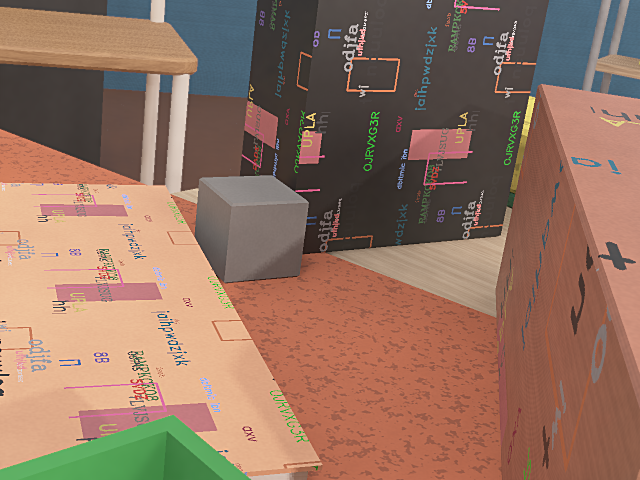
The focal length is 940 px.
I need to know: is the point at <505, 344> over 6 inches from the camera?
Yes.

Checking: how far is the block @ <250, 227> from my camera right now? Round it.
Approximately 10 inches.

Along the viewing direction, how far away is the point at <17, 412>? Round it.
Approximately 7 inches.

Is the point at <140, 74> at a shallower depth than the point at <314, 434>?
No.

